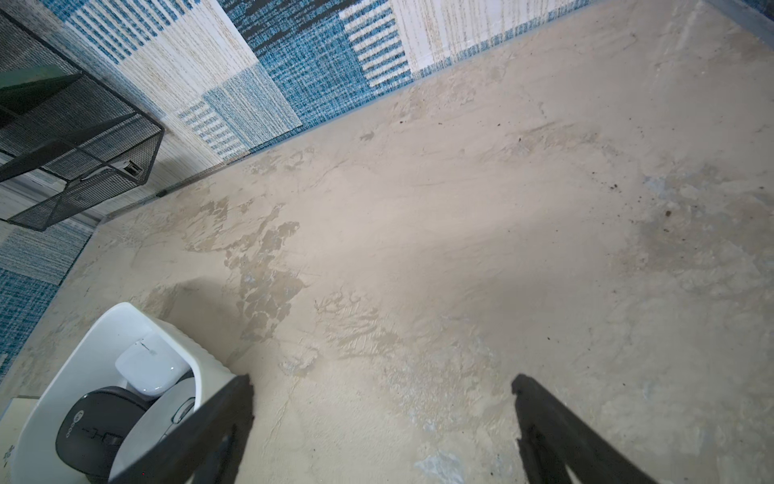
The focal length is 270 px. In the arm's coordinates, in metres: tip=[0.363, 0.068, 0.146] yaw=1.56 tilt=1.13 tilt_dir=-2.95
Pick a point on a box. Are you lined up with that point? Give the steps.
Box: at (104, 335)
Spot straight below the gripper: (456, 423)
Gap right in the image ≈ -0.386 m
Gap up in the image ≈ 0.084 m
Image right, in the arm's axes = (cos(yaw), sin(yaw)) = (cos(1.56), sin(1.56)) = (0.011, 1.000)
Image up, in the arm's axes = (-sin(yaw), cos(yaw)) = (-1.000, 0.011)
Move = gap right × image right + gap up × image up = -0.386 × (0.011, 1.000) + 0.084 × (-1.000, 0.011) = (-0.088, -0.385) m
Target = tip + move = (0.363, 0.068) + (-0.088, -0.385) = (0.275, -0.317) m
Length of the move = √((-0.088)² + (-0.385)²) = 0.395 m
Lined up (within 0.02 m)? 0.395 ≥ 0.02, so no
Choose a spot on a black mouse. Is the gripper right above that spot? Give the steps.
Black mouse: at (96, 422)
Spot straight below the gripper: (456, 423)
Gap right in the image ≈ -0.330 m
Gap up in the image ≈ 0.002 m
Image right, in the arm's axes = (cos(yaw), sin(yaw)) = (cos(1.56), sin(1.56)) = (0.011, 1.000)
Image up, in the arm's axes = (-sin(yaw), cos(yaw)) = (-1.000, 0.011)
Move = gap right × image right + gap up × image up = -0.330 × (0.011, 1.000) + 0.002 × (-1.000, 0.011) = (-0.006, -0.330) m
Target = tip + move = (0.363, 0.068) + (-0.006, -0.330) = (0.357, -0.262) m
Length of the move = √((-0.006)² + (-0.330)²) = 0.330 m
Lined up (within 0.02 m)? 0.330 ≥ 0.02, so no
